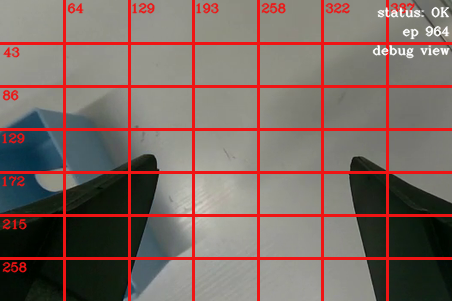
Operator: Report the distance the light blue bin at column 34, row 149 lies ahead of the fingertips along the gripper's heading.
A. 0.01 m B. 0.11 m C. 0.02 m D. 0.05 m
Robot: B. 0.11 m
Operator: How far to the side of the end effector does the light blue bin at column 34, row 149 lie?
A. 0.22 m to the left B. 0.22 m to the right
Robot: A. 0.22 m to the left
